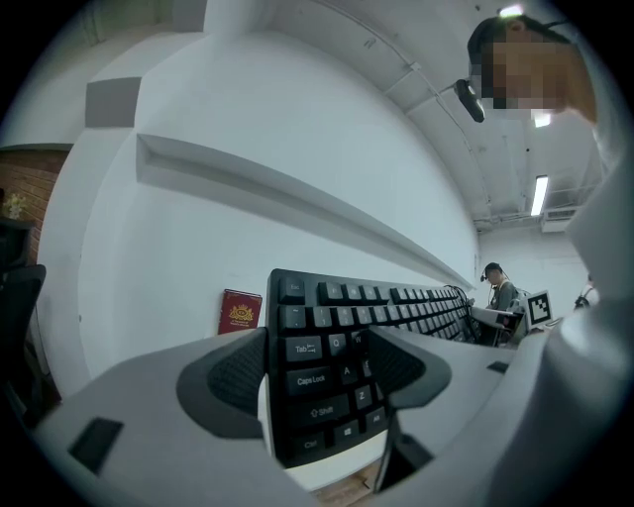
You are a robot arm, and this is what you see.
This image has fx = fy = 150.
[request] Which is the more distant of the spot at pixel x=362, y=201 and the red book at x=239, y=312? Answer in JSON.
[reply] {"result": "spot at pixel x=362, y=201"}
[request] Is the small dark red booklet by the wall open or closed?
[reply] The booklet is closed.
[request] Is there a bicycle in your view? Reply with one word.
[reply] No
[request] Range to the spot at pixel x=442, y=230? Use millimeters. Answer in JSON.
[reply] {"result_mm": 1188}
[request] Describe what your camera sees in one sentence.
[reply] A gripper's dark-padded jaws are around the end of a black keyboard in a white-walled room, with a small dark red booklet nearby and people in the background.
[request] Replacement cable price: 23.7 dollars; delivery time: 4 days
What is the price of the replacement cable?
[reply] 23.7 dollars
